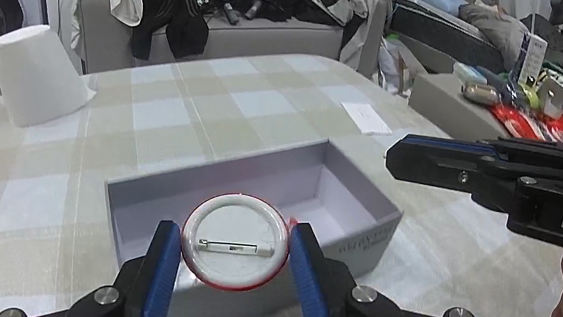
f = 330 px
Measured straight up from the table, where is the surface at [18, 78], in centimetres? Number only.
7
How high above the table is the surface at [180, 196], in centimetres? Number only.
4
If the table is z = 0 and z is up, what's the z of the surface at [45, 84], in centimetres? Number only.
5
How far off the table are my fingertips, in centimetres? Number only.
10
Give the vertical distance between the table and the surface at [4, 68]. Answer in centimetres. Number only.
9
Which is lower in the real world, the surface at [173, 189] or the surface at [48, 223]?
surface at [48, 223]
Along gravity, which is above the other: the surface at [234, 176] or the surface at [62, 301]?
surface at [234, 176]
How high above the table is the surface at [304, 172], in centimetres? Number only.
4
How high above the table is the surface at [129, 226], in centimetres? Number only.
2
